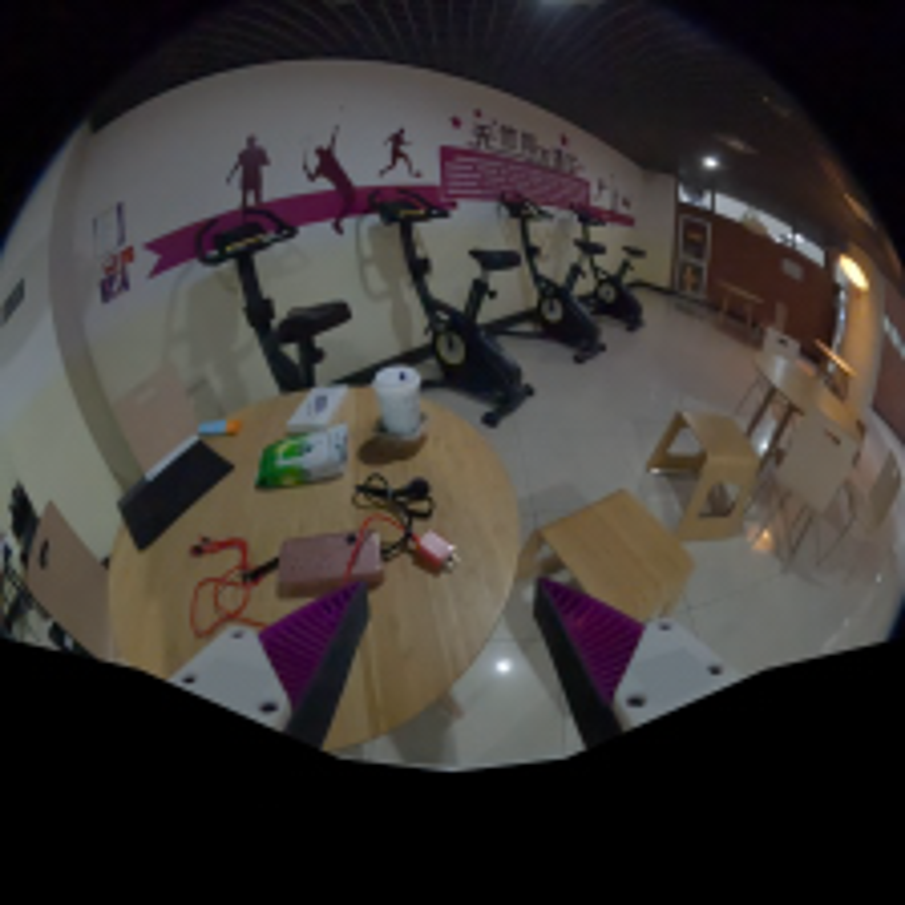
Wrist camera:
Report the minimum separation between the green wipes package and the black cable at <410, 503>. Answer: 54 mm.
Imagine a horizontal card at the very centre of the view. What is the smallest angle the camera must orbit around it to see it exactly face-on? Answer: 51°.
